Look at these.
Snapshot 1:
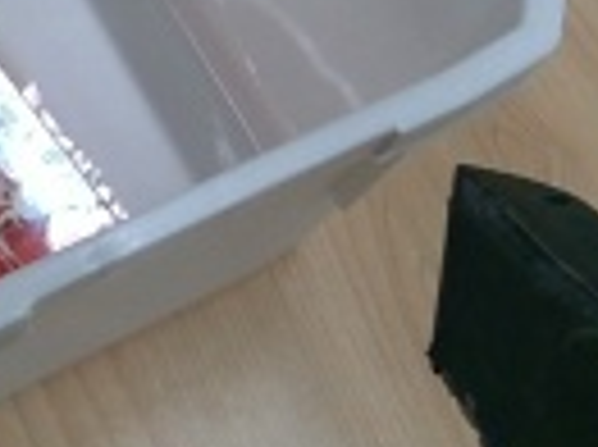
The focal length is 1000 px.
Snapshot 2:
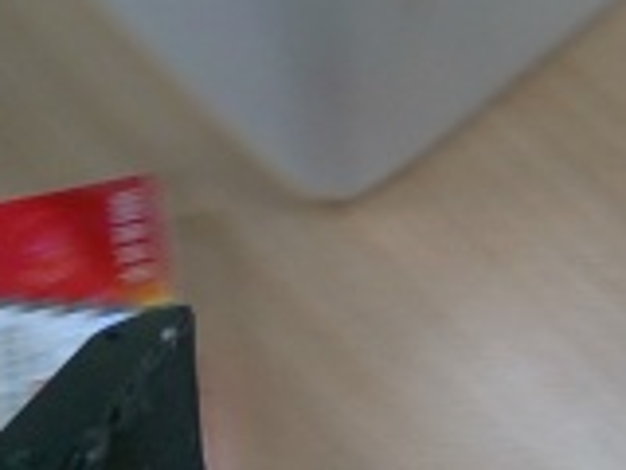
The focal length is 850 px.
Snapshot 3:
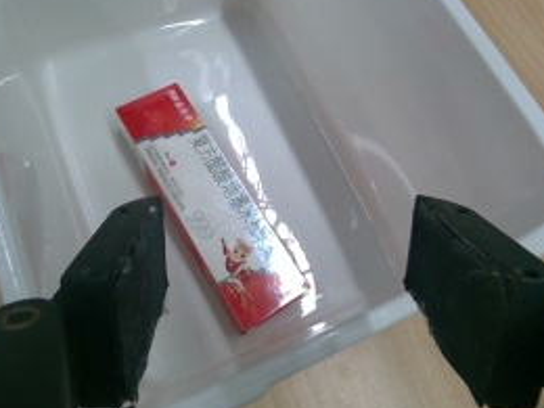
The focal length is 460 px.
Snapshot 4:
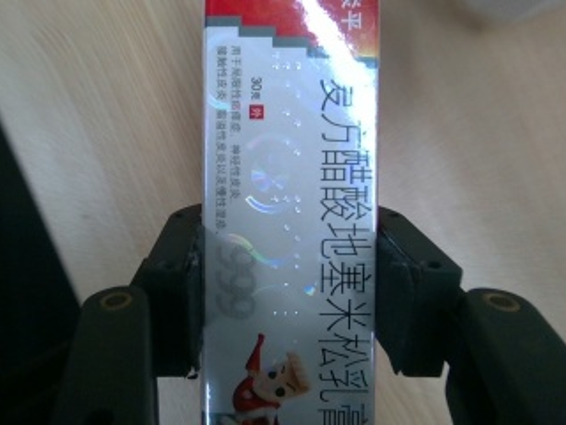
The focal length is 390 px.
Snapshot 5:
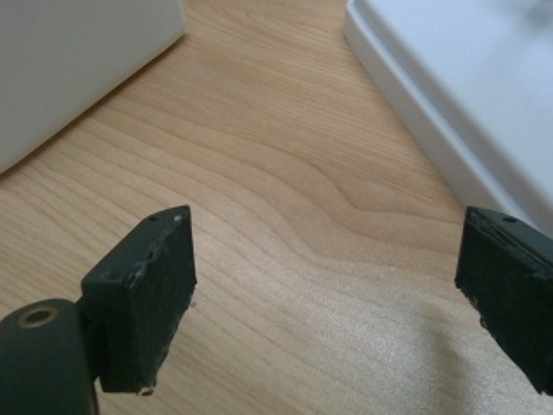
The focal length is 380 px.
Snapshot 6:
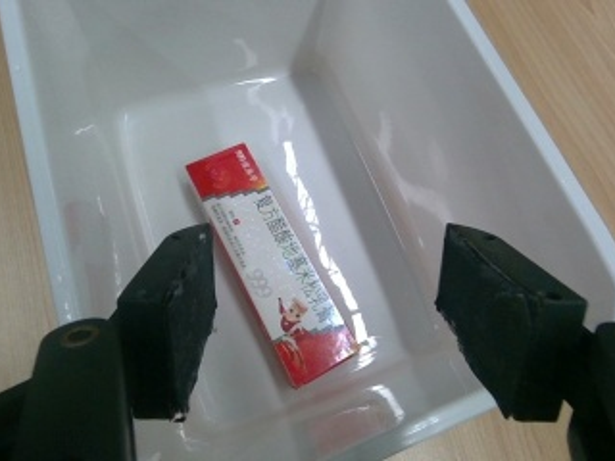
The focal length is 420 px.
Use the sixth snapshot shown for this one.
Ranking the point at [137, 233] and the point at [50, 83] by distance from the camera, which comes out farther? The more distant is the point at [137, 233].
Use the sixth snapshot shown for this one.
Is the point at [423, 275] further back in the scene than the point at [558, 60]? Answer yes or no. No
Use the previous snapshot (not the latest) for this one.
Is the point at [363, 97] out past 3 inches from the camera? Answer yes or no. Yes
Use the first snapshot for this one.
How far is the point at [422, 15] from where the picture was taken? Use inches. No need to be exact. Depth: 9 inches.
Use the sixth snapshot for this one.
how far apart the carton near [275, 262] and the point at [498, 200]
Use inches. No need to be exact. About 5 inches, straight-line.
